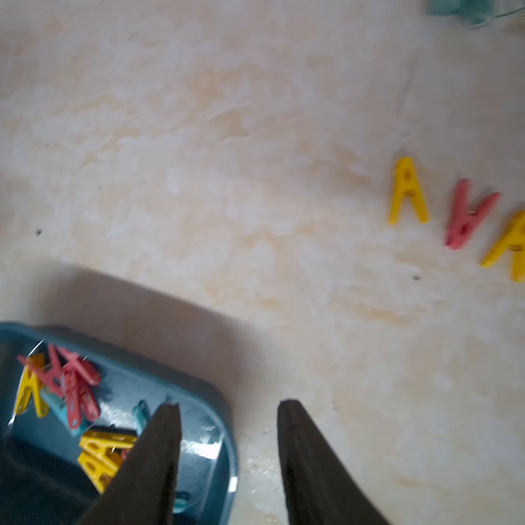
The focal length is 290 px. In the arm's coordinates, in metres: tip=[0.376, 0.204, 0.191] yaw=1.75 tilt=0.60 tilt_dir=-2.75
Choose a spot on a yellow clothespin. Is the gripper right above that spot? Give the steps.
Yellow clothespin: pixel (518, 236)
Where the gripper would land: (252, 342)
Offset right in the image ≈ 0.217 m
Offset up in the image ≈ 0.088 m
Image right, in the arm's axes = (cos(yaw), sin(yaw)) = (cos(1.75), sin(1.75)) = (-0.178, 0.984)
Image up, in the arm's axes = (-sin(yaw), cos(yaw)) = (-0.984, -0.178)
Move = offset right × image right + offset up × image up = 0.217 × (-0.178, 0.984) + 0.088 × (-0.984, -0.178) = (-0.125, 0.198) m
Goal = tip + move = (0.376, 0.204) + (-0.125, 0.198) = (0.251, 0.402) m
Length of the move = √((-0.125)² + 0.198²) = 0.234 m
Lined up (within 0.02 m)? 0.234 ≥ 0.02, so no
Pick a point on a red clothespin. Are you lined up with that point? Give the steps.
Red clothespin: pixel (466, 221)
Where the gripper would land: (252, 342)
Offset right in the image ≈ 0.180 m
Offset up in the image ≈ 0.101 m
Image right, in the arm's axes = (cos(yaw), sin(yaw)) = (cos(1.75), sin(1.75)) = (-0.178, 0.984)
Image up, in the arm's axes = (-sin(yaw), cos(yaw)) = (-0.984, -0.178)
Move = offset right × image right + offset up × image up = 0.180 × (-0.178, 0.984) + 0.101 × (-0.984, -0.178) = (-0.131, 0.159) m
Goal = tip + move = (0.376, 0.204) + (-0.131, 0.159) = (0.245, 0.363) m
Length of the move = √((-0.131)² + 0.159²) = 0.206 m
Lined up (within 0.02 m)? 0.206 ≥ 0.02, so no
